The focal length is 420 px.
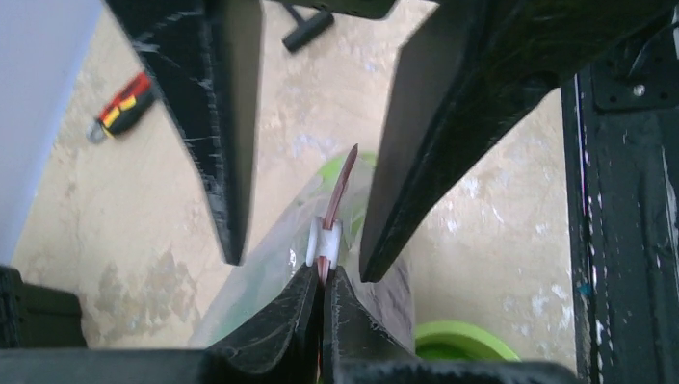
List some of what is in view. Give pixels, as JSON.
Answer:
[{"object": "white slider", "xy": [325, 242]}, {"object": "pink zipper", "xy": [341, 179]}]

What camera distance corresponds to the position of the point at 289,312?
3.89 inches

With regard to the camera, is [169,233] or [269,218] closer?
[269,218]

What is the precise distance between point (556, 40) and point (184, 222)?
19.76 inches

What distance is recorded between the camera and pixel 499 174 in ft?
1.347

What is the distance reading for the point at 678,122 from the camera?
36.9 cm

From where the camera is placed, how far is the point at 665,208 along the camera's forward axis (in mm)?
349

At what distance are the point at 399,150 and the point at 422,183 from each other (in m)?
0.011

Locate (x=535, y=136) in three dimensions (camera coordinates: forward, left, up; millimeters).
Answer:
(414, -196, 56)

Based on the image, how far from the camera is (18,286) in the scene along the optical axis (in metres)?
0.429

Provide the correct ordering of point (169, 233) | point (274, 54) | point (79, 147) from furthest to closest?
1. point (79, 147)
2. point (274, 54)
3. point (169, 233)

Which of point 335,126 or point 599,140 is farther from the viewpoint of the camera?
point 335,126

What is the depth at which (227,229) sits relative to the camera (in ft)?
0.354

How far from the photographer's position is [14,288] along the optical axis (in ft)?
1.376

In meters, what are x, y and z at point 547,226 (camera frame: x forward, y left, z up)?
(0.379, -0.193, -0.032)

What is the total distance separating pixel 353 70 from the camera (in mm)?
512

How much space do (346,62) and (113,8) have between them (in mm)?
476

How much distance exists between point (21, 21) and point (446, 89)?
2.518ft
